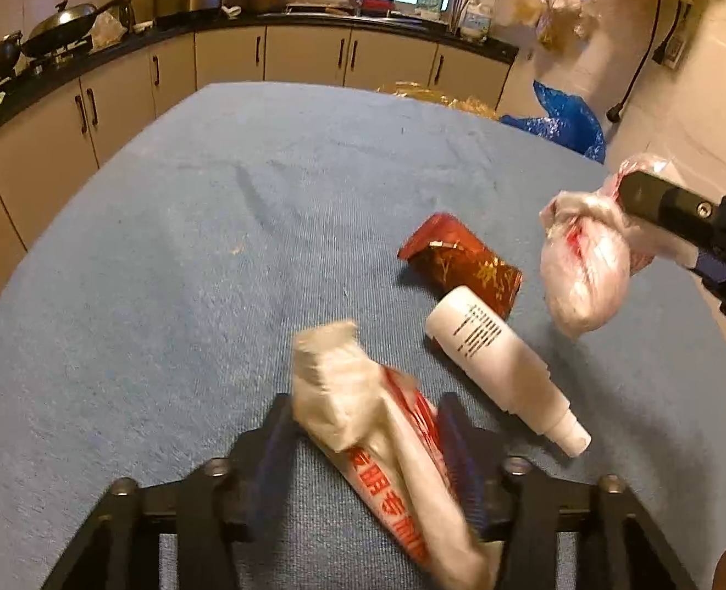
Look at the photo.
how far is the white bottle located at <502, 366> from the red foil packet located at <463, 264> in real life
0.057 meters

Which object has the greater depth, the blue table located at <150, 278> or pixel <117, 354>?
the blue table located at <150, 278>

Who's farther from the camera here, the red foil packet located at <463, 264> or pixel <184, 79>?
pixel <184, 79>

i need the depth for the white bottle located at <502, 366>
0.134 meters

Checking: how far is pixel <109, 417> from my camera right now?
0.110 meters

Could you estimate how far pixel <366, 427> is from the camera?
0.096 meters

